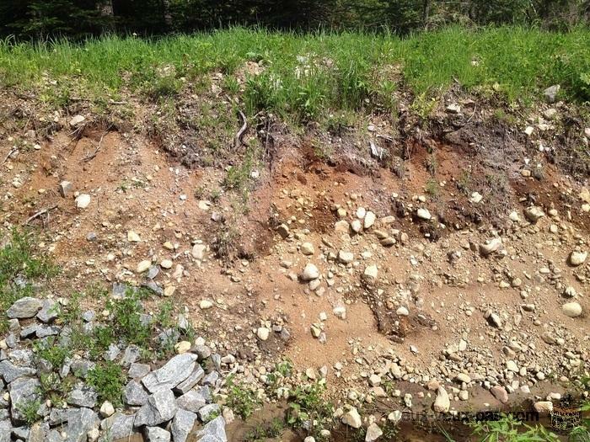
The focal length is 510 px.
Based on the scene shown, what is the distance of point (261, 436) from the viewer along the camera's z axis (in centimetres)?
355

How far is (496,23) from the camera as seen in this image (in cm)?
886

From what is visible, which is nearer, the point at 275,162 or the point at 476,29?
the point at 275,162

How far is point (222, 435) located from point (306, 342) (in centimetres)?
105

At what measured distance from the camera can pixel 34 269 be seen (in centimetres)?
425

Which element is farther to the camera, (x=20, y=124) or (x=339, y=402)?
(x=20, y=124)

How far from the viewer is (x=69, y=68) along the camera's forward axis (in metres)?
5.47

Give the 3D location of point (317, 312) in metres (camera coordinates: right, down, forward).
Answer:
(0.19, 0.79, 4.38)

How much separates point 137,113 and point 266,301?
243cm

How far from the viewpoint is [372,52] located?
5.90 metres

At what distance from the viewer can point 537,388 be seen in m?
4.12

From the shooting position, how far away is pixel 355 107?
543cm

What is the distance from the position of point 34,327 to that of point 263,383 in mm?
1803

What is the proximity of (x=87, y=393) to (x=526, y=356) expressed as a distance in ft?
11.5

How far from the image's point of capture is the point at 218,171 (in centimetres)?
492

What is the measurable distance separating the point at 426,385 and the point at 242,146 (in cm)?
277

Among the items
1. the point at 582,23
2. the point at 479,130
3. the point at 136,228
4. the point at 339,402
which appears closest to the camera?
the point at 339,402

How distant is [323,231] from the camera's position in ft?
15.8

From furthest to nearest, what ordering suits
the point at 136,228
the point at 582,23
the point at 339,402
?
the point at 582,23
the point at 136,228
the point at 339,402

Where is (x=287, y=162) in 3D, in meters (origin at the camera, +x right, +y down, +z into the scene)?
(-0.07, -0.58, 5.00)

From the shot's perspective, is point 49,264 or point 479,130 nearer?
point 49,264

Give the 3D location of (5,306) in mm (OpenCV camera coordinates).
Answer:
(-2265, 666, 3980)

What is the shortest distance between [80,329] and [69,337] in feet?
0.31
